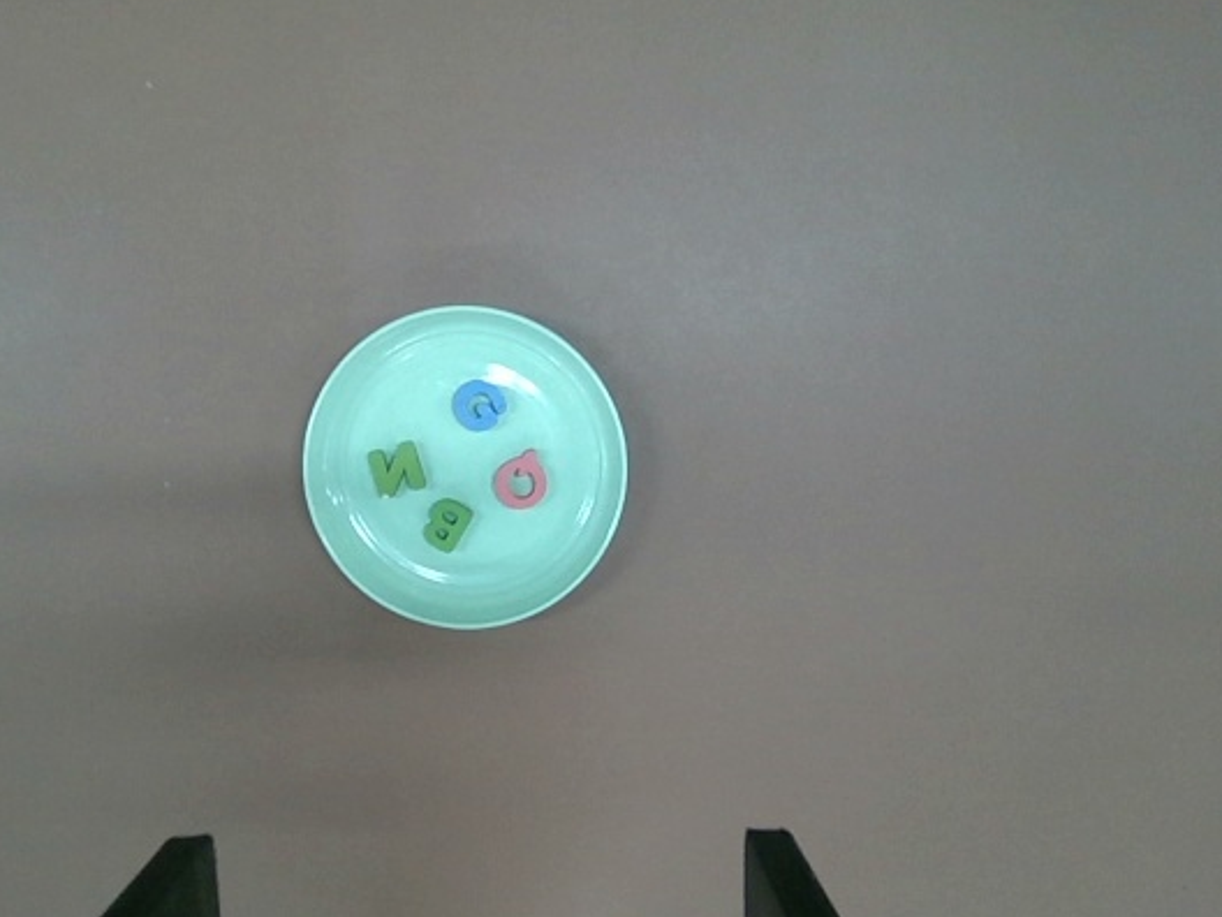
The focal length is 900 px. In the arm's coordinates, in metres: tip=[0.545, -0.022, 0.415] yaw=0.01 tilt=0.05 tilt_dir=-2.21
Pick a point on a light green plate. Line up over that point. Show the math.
Light green plate: at (466, 531)
Spot straight below the gripper: (538, 512)
Gap right in the picture ~ -0.046 m
Gap up in the picture ~ -0.012 m
Picture right, in the arm's axes = (cos(yaw), sin(yaw)) = (cos(0.01), sin(0.01)) = (1.000, 0.010)
Picture up, in the arm's axes = (-sin(yaw), cos(yaw)) = (-0.010, 1.000)
Move = gap right * picture right + gap up * picture up = -0.046 * (1.000, 0.010) + (-0.012) * (-0.010, 1.000) = (-0.046, -0.012) m
Target = tip + move = (0.545, -0.022) + (-0.046, -0.012) = (0.499, -0.034) m
Distance to move = sqrt((-0.046)**2 + (-0.012)**2) = 0.048 m
Lined up before moving (within 0.02 m)? 0.048 >= 0.02, so no
